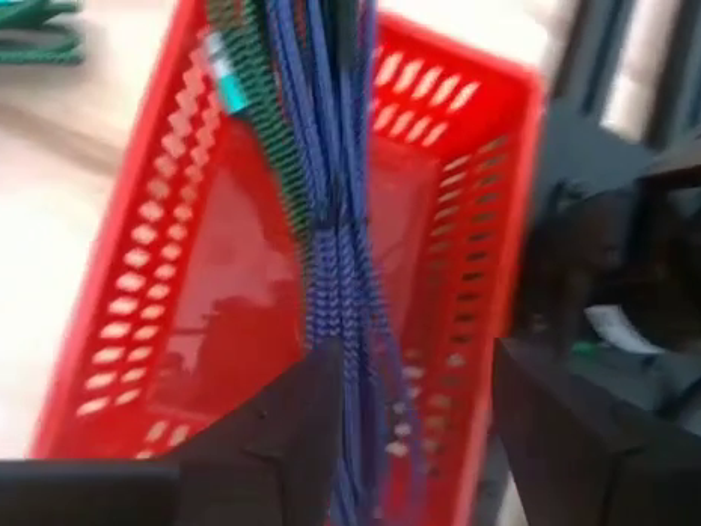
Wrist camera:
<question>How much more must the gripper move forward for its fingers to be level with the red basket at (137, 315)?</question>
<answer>3.9 cm along the approach axis.</answer>
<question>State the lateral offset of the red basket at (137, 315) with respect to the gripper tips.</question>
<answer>Best guess: 8.3 cm left.</answer>
